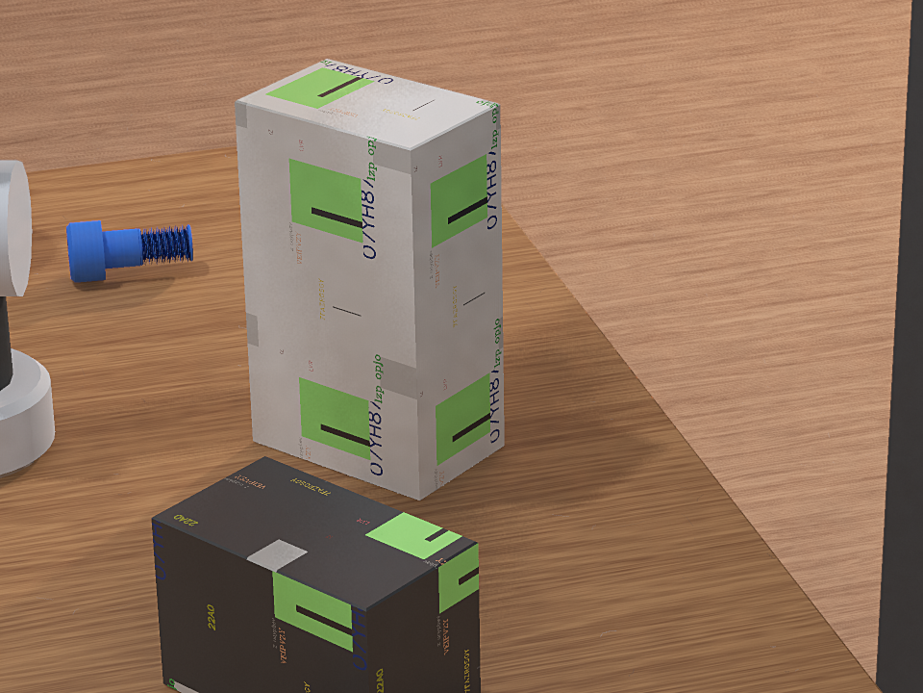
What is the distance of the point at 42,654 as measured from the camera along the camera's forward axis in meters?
1.210

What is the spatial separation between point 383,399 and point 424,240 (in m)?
0.082

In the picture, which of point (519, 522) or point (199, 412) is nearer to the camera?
point (519, 522)

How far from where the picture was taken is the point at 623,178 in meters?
3.210

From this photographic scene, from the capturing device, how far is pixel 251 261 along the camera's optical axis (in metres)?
1.328

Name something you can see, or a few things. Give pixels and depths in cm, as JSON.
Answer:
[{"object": "box", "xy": [373, 274], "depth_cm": 128.4}]

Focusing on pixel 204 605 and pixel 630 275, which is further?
pixel 630 275

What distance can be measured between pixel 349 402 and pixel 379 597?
9.37 inches

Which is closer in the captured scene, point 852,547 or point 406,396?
point 406,396

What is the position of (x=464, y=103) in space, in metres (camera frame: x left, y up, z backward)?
(-0.001, 0.106, -1.289)

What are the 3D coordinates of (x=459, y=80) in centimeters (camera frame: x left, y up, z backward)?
(0.3, 31.3, -348.3)

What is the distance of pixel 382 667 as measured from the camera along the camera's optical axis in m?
1.105

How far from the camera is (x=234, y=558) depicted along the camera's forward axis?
1.128 metres

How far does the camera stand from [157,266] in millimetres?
1550

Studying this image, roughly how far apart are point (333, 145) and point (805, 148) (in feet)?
6.749

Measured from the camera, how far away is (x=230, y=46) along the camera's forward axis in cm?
359.7

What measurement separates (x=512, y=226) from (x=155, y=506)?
0.343 m

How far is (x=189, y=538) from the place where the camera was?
114.2 centimetres
